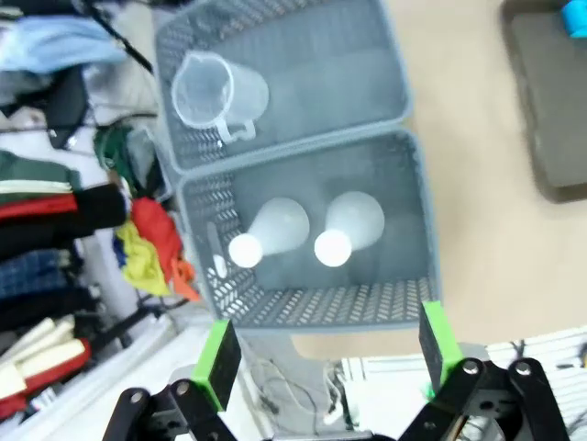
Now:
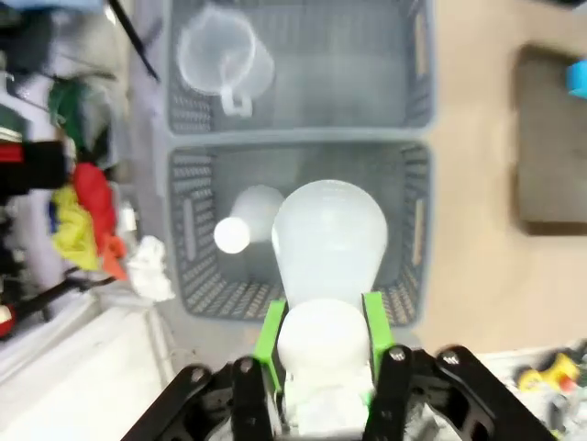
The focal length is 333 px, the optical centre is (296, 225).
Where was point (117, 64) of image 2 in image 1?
[154, 102]
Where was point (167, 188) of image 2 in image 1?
[188, 217]
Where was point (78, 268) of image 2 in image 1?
[151, 295]
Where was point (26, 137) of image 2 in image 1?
[75, 186]
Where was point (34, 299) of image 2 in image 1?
[112, 330]
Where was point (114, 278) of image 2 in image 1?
[187, 300]
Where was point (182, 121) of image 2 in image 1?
[191, 155]
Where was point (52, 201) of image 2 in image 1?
[117, 238]
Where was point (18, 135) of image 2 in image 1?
[68, 186]
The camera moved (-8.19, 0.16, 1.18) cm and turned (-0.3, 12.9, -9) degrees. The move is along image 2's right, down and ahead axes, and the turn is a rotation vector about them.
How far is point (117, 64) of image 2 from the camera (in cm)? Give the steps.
In image 1: (154, 102)
Lens distortion: too large to triangulate
Depth ~ 138.1 cm
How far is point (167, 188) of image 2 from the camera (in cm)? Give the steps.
In image 1: (188, 217)
Lens distortion: too large to triangulate
Depth ~ 38.0 cm
